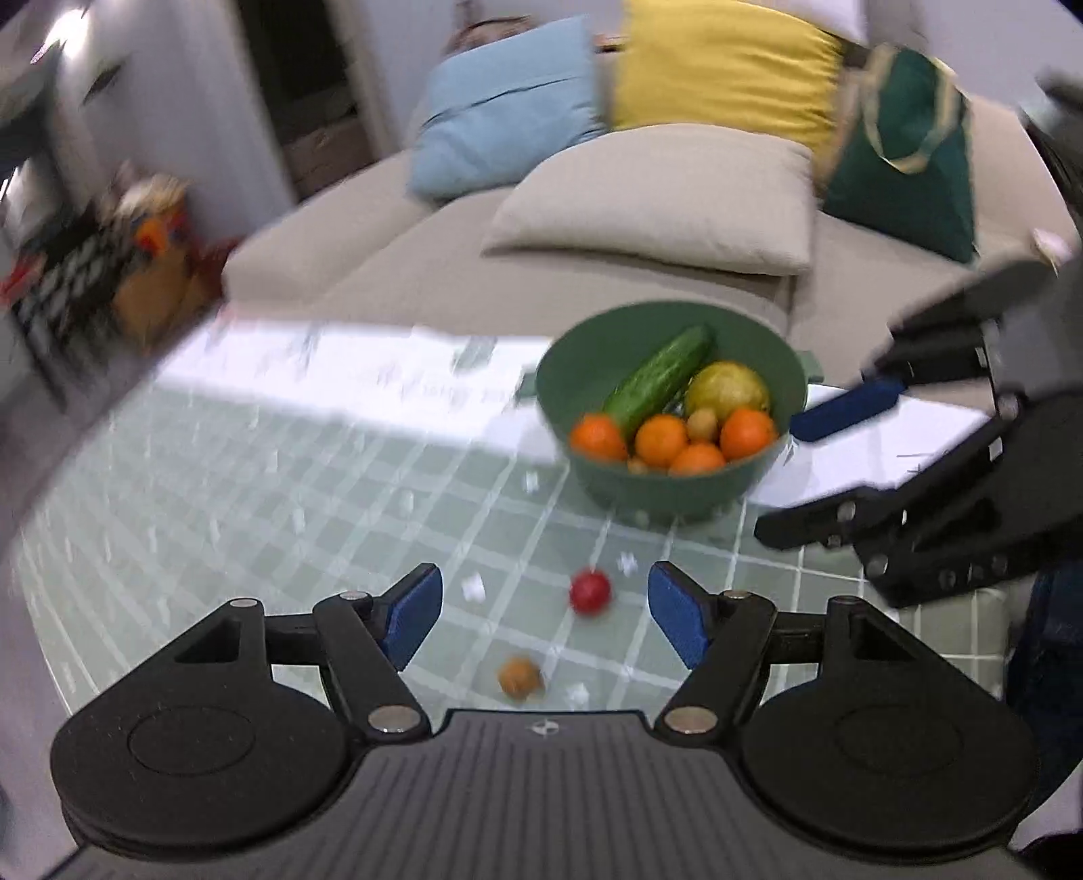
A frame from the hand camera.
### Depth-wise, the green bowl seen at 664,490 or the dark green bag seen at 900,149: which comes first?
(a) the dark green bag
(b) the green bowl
(b)

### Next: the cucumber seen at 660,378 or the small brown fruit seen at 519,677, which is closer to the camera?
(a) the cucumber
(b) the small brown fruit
(b)

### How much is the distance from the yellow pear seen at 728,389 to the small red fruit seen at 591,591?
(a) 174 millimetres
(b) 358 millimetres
(a)

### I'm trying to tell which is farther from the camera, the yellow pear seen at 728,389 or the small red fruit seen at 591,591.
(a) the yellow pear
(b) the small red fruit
(a)

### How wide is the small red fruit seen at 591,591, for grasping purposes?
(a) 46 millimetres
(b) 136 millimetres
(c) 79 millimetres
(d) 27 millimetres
(d)

